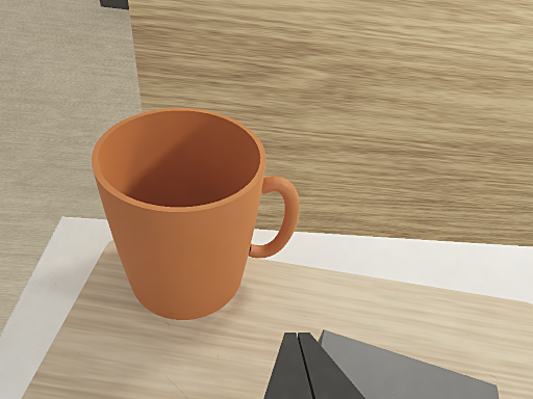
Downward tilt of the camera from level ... 43°
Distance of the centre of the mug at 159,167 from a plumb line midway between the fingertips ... 13.3 cm
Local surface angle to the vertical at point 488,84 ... 0°
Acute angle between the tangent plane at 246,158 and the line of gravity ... 1°
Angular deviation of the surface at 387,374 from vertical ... 90°
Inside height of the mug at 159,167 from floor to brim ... 11.0 cm
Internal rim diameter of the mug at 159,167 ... 9.1 cm
